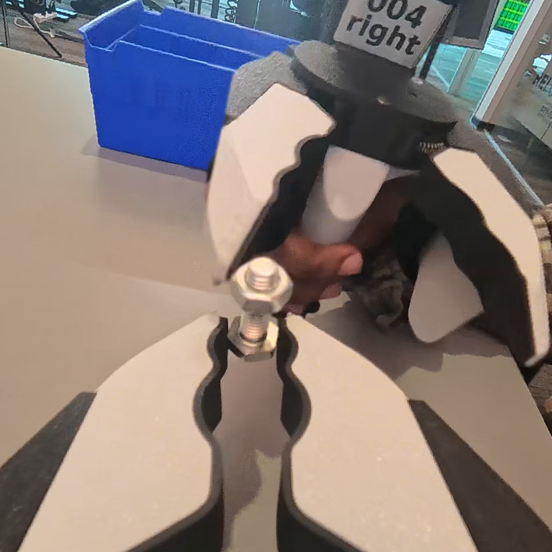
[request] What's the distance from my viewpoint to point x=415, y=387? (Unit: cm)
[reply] 31.2 cm
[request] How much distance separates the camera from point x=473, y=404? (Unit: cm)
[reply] 31.1 cm
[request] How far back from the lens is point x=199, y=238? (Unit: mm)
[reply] 404 mm
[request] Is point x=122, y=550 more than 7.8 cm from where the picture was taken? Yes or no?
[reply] no
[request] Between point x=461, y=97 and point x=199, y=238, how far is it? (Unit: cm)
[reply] 515.3 cm
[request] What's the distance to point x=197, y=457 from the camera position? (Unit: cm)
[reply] 7.4 cm
